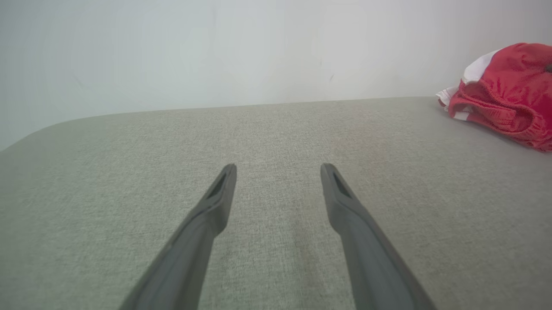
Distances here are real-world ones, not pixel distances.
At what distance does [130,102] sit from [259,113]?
0.377 meters

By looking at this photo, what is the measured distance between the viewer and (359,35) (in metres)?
0.488

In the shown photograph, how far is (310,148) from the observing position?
235 mm

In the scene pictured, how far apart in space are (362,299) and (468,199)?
18.7cm

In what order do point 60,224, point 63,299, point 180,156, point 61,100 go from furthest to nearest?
point 61,100, point 180,156, point 60,224, point 63,299

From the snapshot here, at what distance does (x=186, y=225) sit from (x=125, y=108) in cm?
57.2

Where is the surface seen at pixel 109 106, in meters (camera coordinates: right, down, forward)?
(-0.407, -0.142, 0.493)

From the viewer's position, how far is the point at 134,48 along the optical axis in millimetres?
436

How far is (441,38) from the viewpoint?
0.513 m

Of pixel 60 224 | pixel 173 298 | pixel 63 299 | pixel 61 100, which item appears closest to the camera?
pixel 173 298

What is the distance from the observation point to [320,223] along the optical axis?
0.162 meters

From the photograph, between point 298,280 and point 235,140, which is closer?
point 298,280

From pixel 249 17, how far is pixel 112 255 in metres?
0.488

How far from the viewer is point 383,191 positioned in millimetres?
185

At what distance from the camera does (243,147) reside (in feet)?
0.790

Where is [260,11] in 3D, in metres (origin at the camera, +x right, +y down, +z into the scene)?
(-0.034, -0.327, 0.437)

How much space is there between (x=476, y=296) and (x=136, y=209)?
0.837 feet

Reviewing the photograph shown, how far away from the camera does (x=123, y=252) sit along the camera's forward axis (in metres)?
0.144

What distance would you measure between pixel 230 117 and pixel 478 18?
685 millimetres

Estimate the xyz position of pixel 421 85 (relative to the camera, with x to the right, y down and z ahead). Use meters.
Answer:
(0.412, -0.225, 0.579)

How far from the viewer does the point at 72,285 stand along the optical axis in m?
0.128

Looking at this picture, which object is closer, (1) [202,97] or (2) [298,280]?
(2) [298,280]
